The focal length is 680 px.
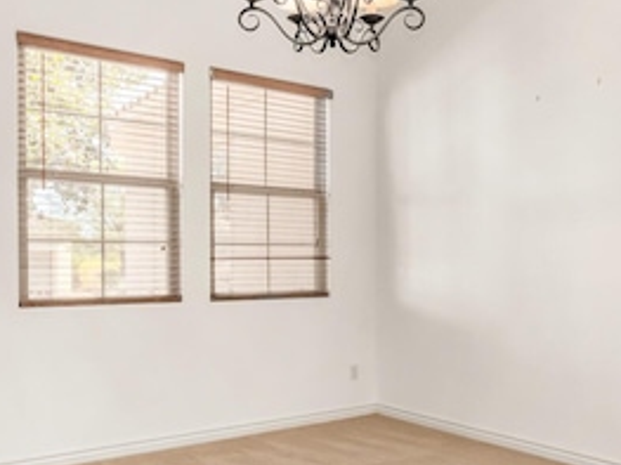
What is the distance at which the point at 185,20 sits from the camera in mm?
4768

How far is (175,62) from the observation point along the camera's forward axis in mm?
4698

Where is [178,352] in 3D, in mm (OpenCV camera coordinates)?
(-837, 800, 4625)

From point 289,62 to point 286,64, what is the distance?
28mm

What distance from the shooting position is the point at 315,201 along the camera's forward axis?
5329 millimetres

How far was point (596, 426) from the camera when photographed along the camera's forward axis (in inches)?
146

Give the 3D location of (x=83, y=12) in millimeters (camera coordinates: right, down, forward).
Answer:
(-1330, -1320, 4430)

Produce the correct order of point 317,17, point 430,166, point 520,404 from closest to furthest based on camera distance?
point 317,17 → point 520,404 → point 430,166

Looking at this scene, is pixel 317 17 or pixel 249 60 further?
pixel 249 60

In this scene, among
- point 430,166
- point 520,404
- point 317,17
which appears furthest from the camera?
point 430,166

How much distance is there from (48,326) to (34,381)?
320 mm

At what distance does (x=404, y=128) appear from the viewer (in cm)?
522

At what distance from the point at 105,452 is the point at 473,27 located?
3.65 m

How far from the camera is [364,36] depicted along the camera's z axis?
529cm

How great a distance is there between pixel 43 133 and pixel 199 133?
943mm

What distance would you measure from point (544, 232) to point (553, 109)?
2.46ft

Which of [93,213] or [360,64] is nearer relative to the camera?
[93,213]

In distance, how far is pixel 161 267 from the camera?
4630 millimetres

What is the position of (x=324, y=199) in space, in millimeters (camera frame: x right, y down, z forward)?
(142, -251, 5340)

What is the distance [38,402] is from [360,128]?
9.74 feet

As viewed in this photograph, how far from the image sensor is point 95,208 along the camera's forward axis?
4424 millimetres

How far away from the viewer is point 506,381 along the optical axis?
4.29 metres

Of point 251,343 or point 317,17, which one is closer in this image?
point 317,17
